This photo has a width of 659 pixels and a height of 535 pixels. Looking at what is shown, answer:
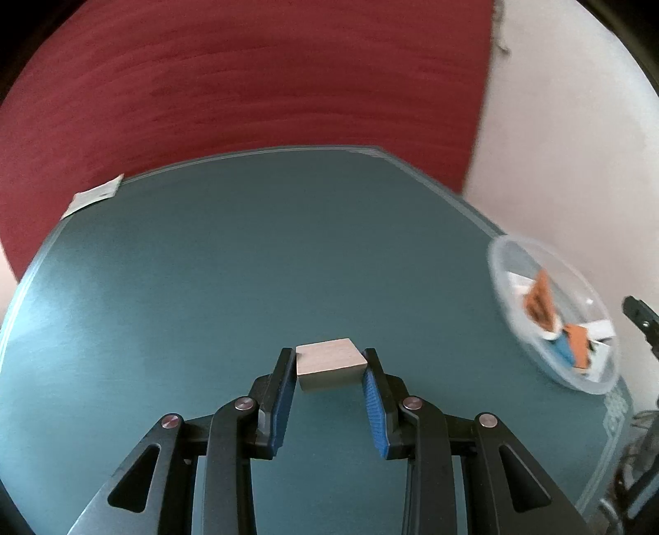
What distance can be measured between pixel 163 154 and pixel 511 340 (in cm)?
63.8

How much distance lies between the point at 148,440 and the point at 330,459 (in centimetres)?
9.2

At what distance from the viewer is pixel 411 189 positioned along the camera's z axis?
0.358 meters

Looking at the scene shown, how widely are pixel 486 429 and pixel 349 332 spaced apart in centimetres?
12.0

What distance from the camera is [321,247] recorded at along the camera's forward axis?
0.772ft

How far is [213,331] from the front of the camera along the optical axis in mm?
160

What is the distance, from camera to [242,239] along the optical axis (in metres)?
0.238

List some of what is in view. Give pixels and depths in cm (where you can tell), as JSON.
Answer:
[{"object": "clear plastic bowl", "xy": [500, 263]}, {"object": "paper slip", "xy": [94, 196]}, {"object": "pale wooden block", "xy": [330, 364], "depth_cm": 10.1}, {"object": "teal table", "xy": [205, 268], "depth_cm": 20.6}]

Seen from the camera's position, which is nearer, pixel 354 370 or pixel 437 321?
pixel 354 370

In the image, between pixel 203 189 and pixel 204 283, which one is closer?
pixel 204 283

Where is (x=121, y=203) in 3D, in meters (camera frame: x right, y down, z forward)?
(-0.354, -0.135, 0.306)

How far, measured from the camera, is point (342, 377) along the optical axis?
0.101 metres

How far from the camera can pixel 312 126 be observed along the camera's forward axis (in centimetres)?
49.2

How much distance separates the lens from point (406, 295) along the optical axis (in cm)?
19.9

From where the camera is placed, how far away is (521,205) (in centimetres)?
64.0

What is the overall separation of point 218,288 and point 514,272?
0.281 m

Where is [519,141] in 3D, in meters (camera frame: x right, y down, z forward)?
(0.598, -0.454, 0.556)

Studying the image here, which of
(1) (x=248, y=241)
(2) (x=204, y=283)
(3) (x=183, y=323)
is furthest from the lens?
(1) (x=248, y=241)
